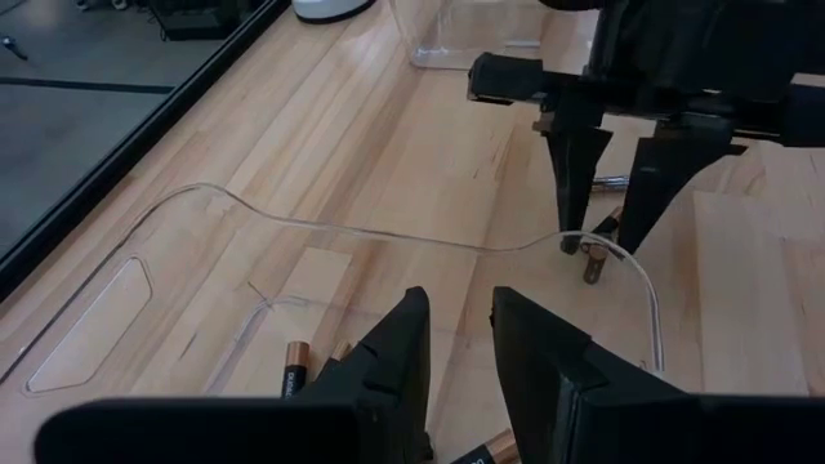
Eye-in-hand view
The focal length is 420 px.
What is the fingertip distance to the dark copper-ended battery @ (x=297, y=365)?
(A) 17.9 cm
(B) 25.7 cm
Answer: A
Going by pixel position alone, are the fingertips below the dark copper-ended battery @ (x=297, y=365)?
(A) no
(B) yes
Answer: A
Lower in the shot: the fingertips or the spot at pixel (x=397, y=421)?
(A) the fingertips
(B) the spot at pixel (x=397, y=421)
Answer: B
